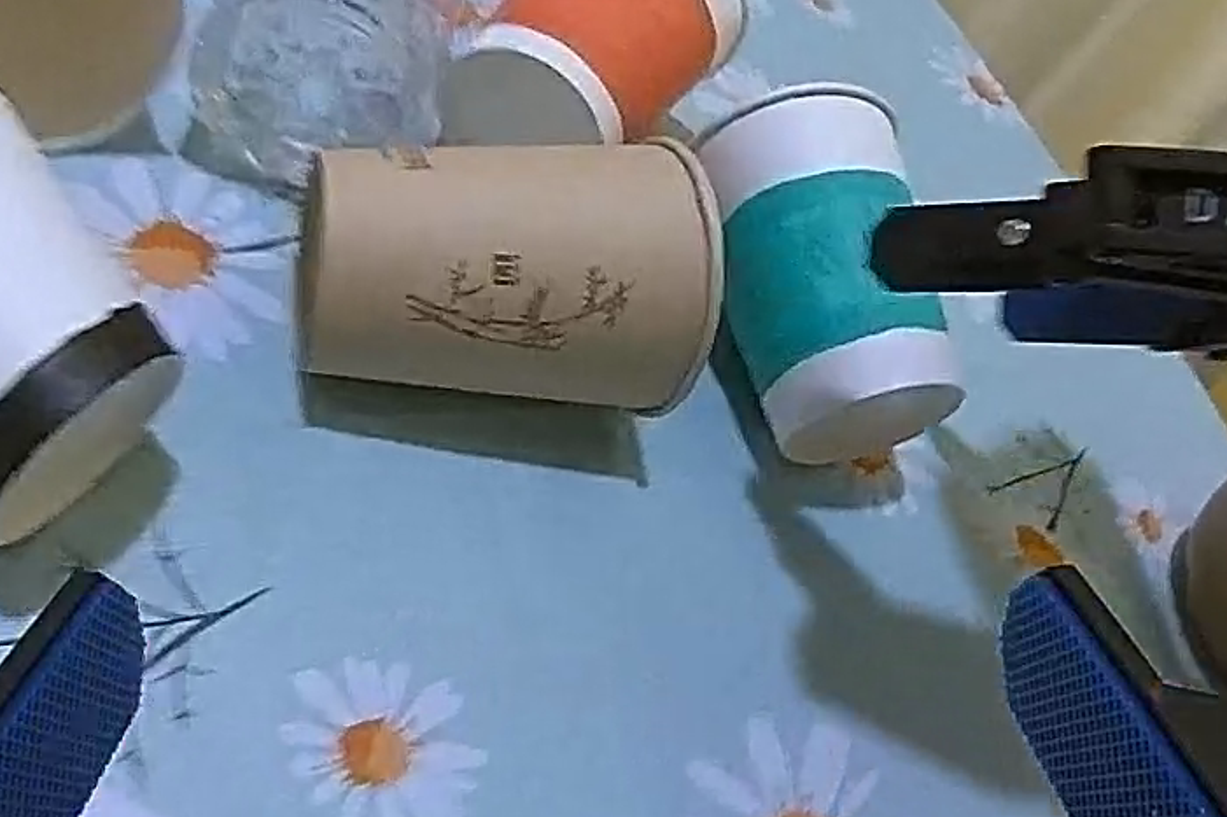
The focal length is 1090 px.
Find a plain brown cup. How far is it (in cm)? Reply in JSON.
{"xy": [515, 277], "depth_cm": 23.2}
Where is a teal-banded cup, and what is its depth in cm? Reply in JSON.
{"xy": [830, 277], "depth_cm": 28.2}
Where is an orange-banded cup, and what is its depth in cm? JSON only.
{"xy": [620, 32], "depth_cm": 30.5}
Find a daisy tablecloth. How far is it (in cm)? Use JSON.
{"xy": [506, 688], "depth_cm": 22.5}
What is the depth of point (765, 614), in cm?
26.8
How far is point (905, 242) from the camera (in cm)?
22.6
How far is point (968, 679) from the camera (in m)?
0.282
